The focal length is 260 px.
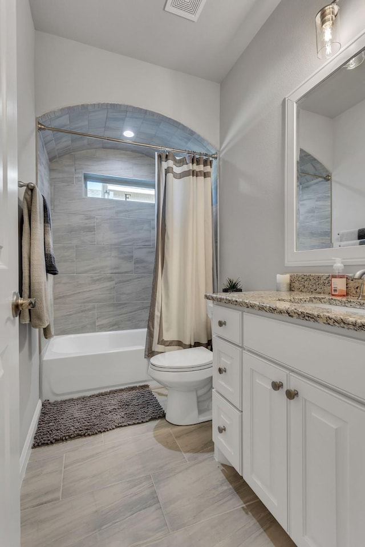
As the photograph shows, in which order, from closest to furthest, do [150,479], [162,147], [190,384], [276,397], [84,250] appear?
[276,397] → [150,479] → [190,384] → [162,147] → [84,250]

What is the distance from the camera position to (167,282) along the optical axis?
222cm

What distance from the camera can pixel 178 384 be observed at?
165cm

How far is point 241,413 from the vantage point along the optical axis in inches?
43.6

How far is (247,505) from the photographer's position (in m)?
1.14

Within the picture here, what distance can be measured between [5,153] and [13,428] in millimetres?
782

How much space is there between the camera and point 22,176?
1527 mm

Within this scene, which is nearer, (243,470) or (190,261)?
(243,470)

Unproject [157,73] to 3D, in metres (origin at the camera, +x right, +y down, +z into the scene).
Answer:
(-0.21, -1.67, 2.17)

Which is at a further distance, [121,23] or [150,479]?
[121,23]

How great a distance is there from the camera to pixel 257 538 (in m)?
1.00

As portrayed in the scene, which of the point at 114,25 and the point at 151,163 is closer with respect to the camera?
the point at 114,25

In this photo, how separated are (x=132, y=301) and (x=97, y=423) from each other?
1568 millimetres

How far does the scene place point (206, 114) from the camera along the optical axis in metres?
2.34

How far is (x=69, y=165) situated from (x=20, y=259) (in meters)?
1.88

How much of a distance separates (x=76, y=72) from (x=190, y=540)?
111 inches

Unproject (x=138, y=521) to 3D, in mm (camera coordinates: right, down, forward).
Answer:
(-183, 1026, 1075)

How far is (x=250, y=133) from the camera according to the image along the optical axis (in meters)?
1.92

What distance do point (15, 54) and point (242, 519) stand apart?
1.91 meters

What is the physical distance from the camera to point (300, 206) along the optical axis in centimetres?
148

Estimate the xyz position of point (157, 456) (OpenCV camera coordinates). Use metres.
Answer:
(-0.14, 1.02, 1.45)

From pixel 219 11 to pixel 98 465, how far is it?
9.31ft

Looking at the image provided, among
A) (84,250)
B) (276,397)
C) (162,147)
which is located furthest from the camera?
(84,250)
